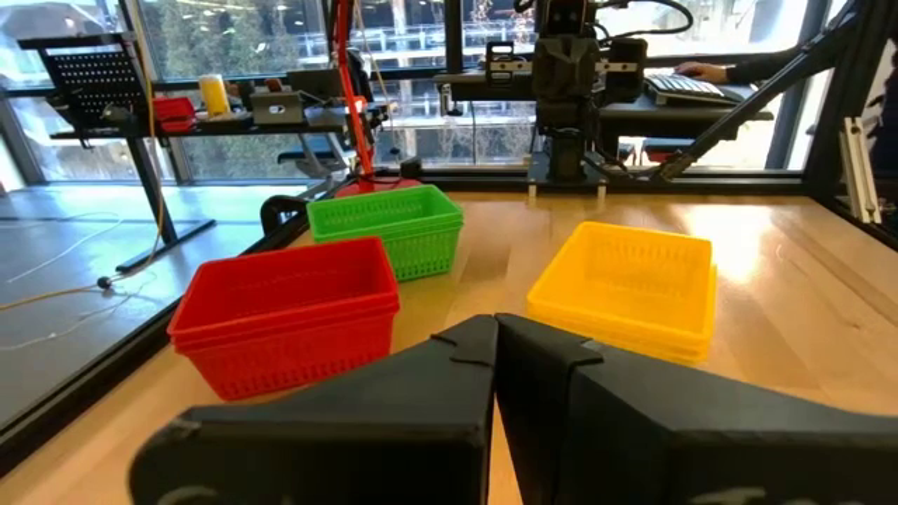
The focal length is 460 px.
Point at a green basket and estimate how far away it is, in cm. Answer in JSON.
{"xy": [413, 205], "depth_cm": 57.2}
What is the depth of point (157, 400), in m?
0.34
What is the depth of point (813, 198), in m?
0.68
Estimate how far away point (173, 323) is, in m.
0.30
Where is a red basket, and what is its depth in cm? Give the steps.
Pixel: (282, 320)
Opposite edges: (171, 339), (398, 301)
Span in pixels = √((398 − 171)² + (339 − 301)²) = 230 px
True span ≈ 15.1 cm
Depth = focal length × true span / span in pixels = 460 × 15.1 / 230 = 30.2 cm
